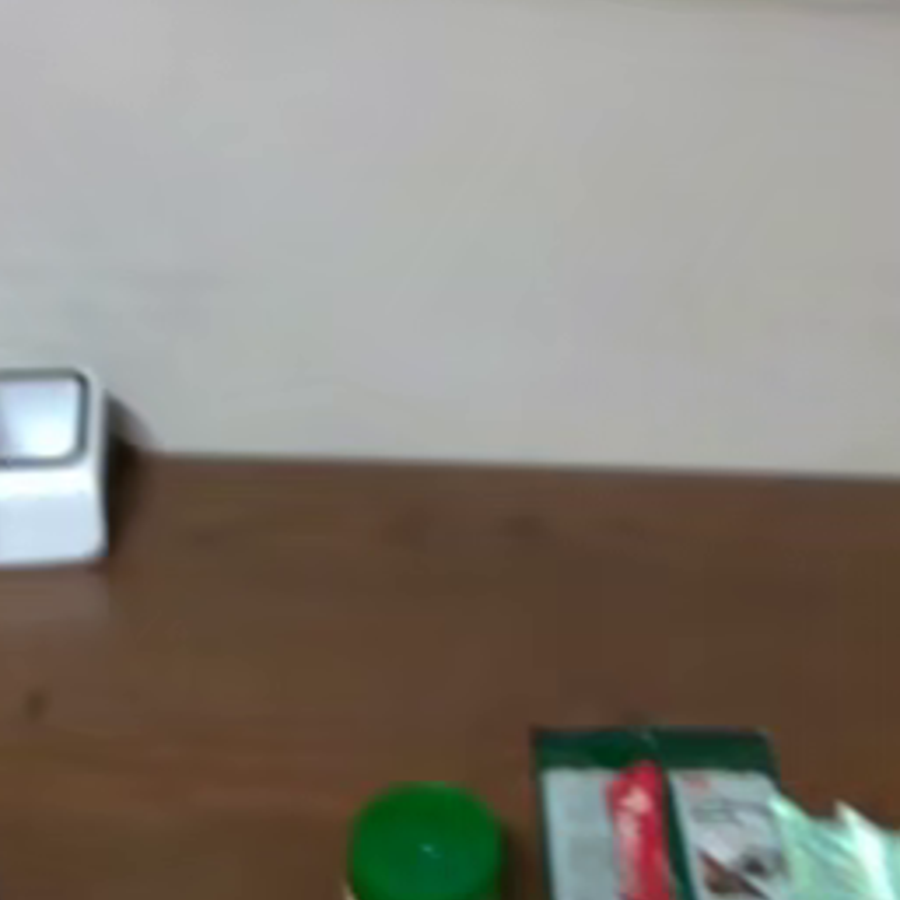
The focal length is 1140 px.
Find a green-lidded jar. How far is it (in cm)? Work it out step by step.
Position in the image: (428, 831)
Edge pixels: (348, 896), (495, 896)
Apparent size = 495 − 348 = 147 px
True size ≈ 6.2 cm
Distance from the camera = focal length × true size / apparent size = 1140 × 6.2 / 147 = 48.1 cm
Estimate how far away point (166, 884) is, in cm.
55.9
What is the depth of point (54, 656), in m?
0.68
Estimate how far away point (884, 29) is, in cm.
73.4
